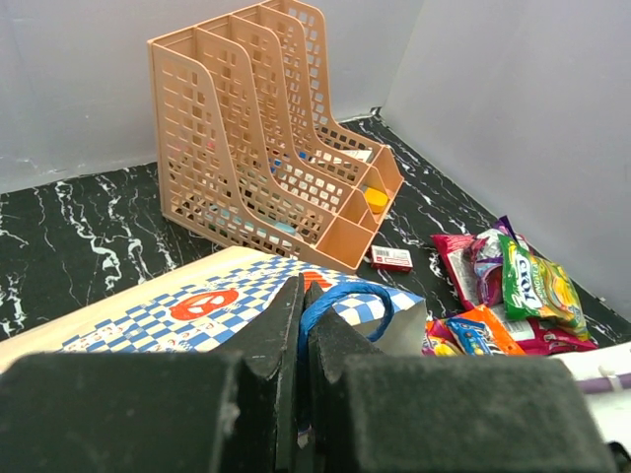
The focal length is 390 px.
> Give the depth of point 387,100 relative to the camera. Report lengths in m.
About 1.026 m.
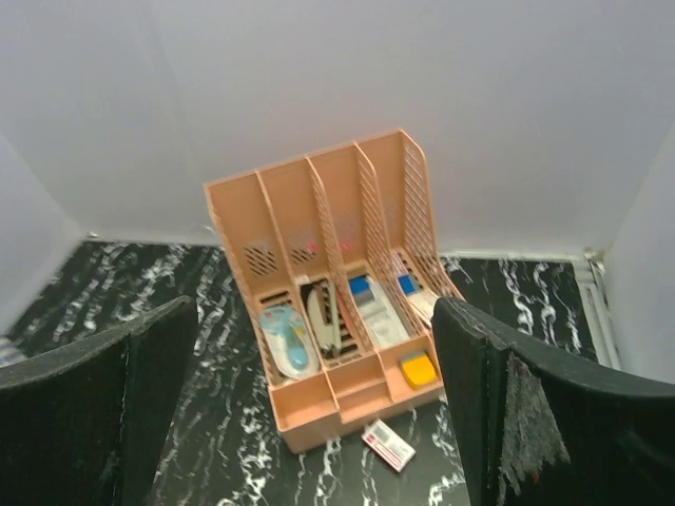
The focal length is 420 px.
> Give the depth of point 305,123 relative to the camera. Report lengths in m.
About 0.715 m.
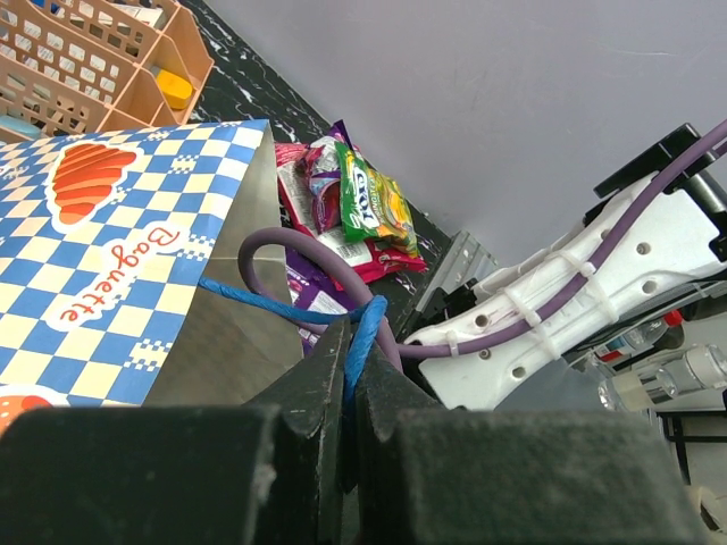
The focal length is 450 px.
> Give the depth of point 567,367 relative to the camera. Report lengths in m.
About 0.808 m.
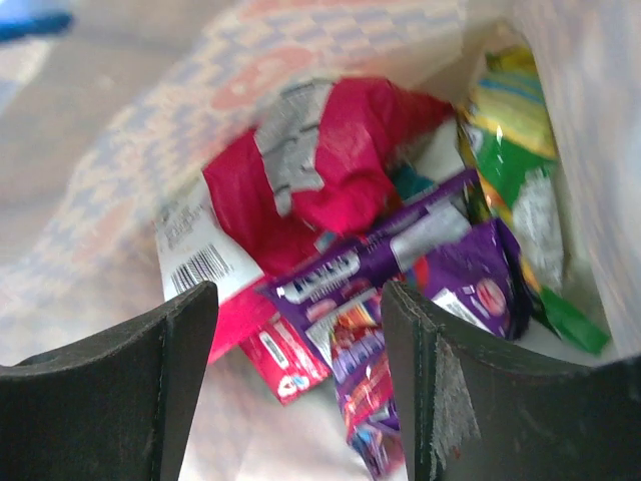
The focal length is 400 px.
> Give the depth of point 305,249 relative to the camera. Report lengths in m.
About 0.238 m.
